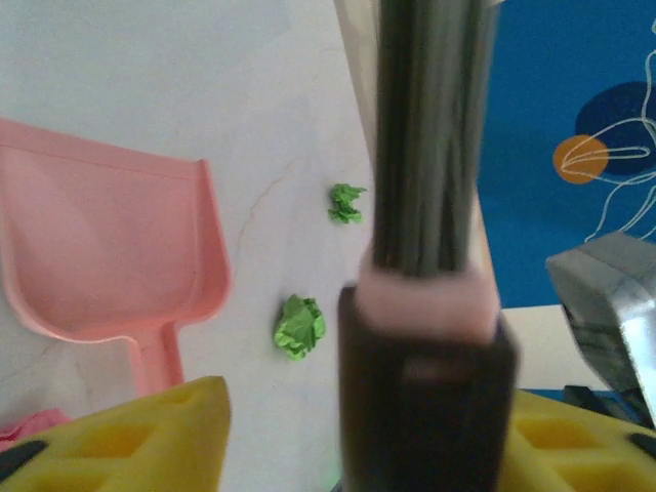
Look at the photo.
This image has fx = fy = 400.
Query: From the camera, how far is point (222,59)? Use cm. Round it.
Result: 37 cm
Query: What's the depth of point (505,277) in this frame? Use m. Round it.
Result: 0.59 m
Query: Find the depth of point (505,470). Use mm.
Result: 61 mm
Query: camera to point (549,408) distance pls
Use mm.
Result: 74 mm
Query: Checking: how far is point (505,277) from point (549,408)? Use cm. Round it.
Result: 56 cm
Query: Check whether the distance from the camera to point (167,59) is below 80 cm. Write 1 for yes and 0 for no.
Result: 1
